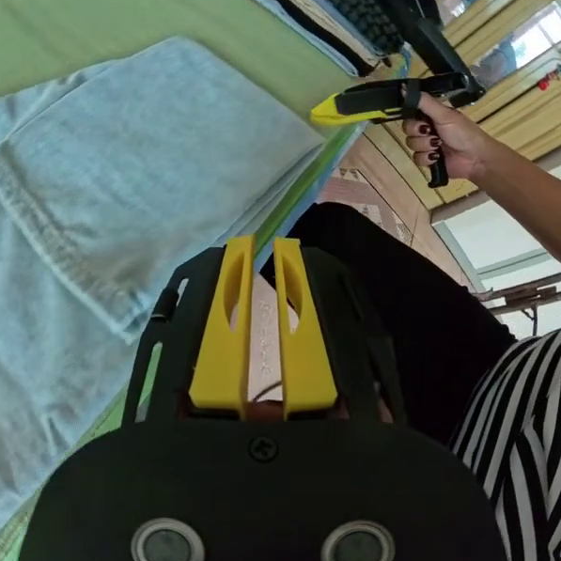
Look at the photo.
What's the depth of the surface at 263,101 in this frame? The camera is separated from the surface at 263,101 by 28.9 cm.
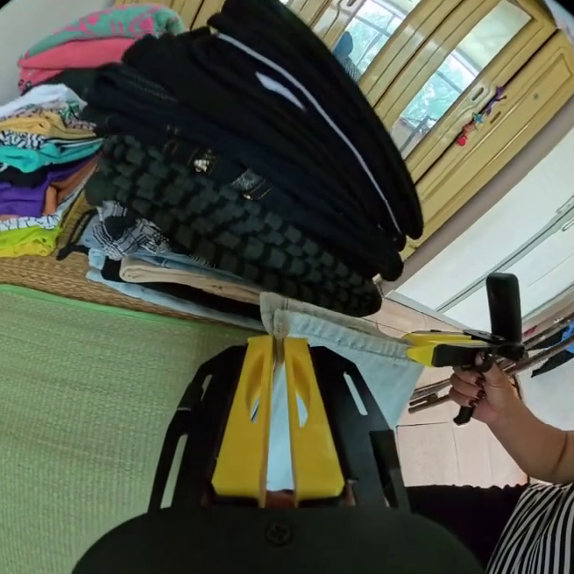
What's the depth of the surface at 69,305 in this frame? The camera is separated from the surface at 69,305 by 28.1 cm.
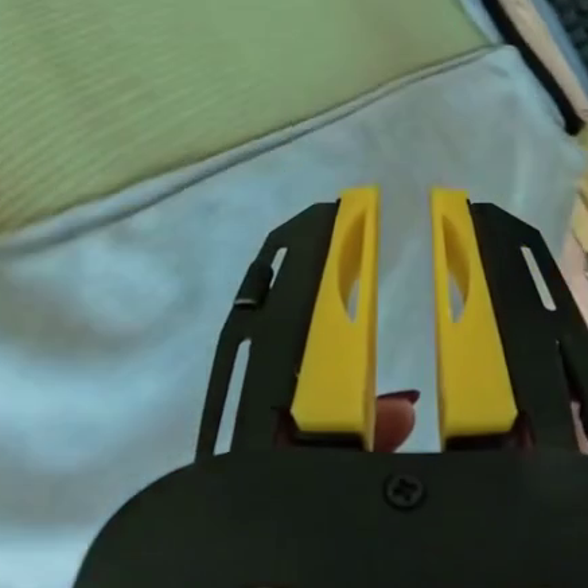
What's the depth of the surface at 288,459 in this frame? The camera is separated from the surface at 288,459 by 6.1 cm.
